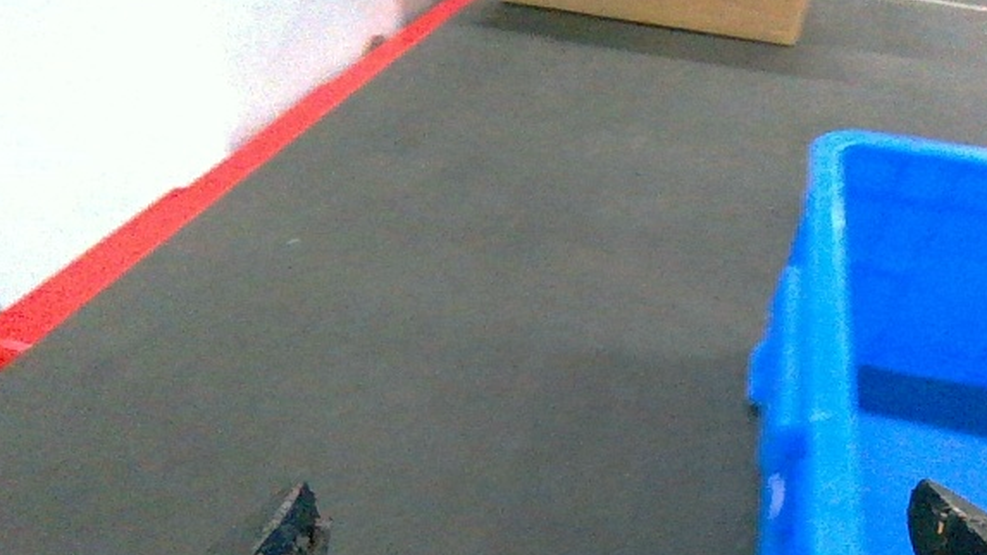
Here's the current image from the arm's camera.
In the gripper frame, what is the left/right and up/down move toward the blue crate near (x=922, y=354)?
232 millimeters right and 161 millimeters down.
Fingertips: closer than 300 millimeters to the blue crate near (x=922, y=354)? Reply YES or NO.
NO.
